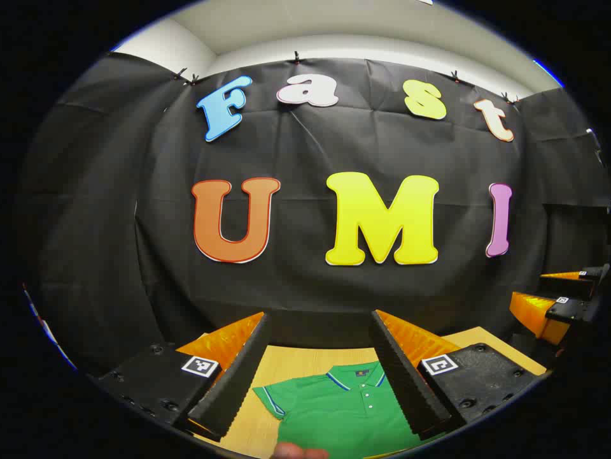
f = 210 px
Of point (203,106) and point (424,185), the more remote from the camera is point (203,106).
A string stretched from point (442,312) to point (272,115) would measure 38 in.
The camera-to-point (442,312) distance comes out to 20 in.
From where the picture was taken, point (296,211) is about 23 in away.
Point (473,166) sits 19 in from the camera.
